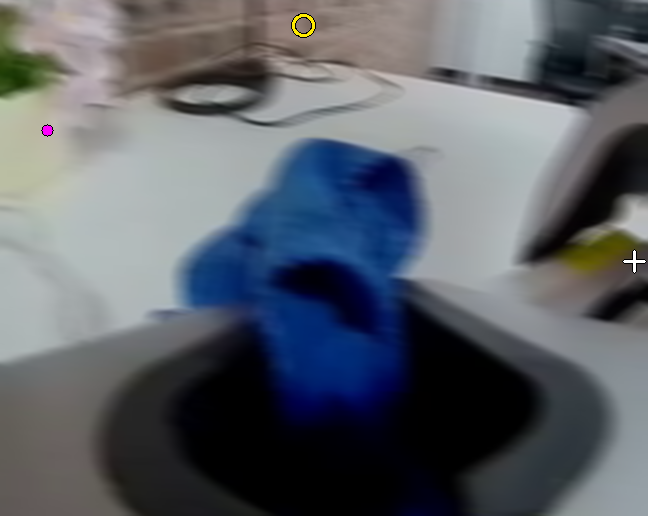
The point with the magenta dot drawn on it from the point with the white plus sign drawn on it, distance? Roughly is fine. 381 mm
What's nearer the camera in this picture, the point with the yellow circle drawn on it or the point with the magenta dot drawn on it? the point with the magenta dot drawn on it
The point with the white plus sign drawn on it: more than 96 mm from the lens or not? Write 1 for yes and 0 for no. 1
